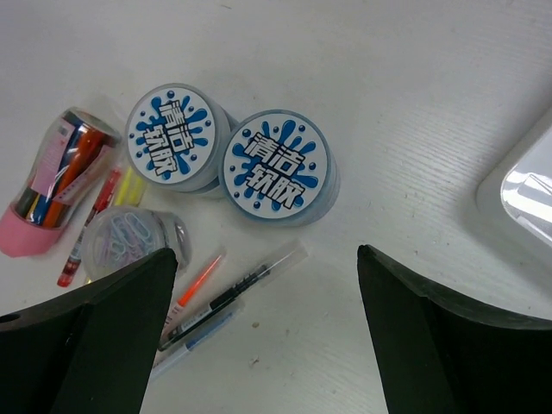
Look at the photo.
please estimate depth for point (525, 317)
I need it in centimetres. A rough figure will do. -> 7
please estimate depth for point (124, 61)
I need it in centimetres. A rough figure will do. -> 29
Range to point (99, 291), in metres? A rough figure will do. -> 0.09
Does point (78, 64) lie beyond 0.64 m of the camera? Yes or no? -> no
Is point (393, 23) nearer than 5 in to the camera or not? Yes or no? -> no
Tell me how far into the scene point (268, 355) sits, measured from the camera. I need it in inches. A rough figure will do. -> 10
